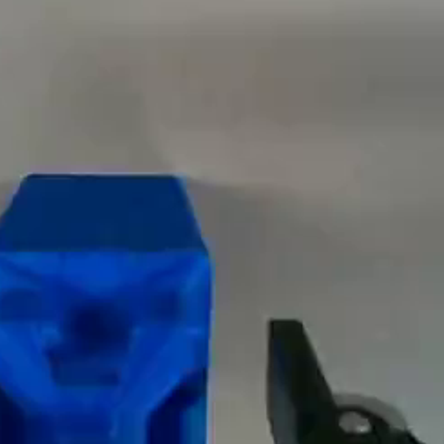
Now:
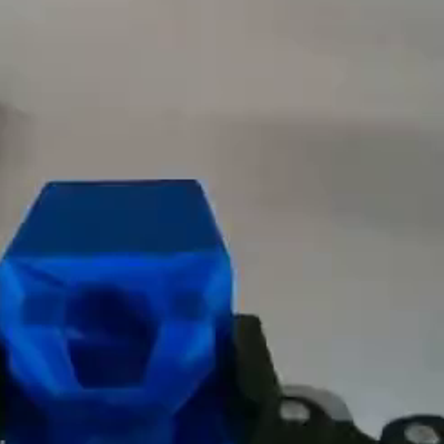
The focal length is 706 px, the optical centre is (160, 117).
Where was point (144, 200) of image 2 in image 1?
moved
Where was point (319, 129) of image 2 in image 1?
[397, 63]
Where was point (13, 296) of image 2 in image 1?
moved
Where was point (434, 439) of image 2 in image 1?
on the gripper
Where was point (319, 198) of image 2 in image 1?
[429, 191]
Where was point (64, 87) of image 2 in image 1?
out of view
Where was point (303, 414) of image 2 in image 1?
on the gripper
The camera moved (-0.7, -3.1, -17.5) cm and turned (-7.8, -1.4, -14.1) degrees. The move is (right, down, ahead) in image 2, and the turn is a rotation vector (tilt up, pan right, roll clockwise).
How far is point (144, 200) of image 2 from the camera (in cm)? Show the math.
Match in image 1: it moved, so can't triangulate
Estimated depth ≈ 18.2 cm
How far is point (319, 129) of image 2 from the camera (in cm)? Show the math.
Match in image 1: (397, 63)
Lens distortion: small
With the camera's turn undone = (397, 63) rotated by (7.8, 1.4, 14.1) degrees = (438, 28)
Parallax in x = 438 − 319 = 119 px
Pixels from centre = 438 − 160 = 278 px
Depth = (focal length × move right − pixels from centre × move ahead) / parallax = (706 × (-0.7) − 278 × (-17.5)) / 119 = (-494.2 − (-4865)) / 119 = 4370.8 / 119 = 36.7 cm
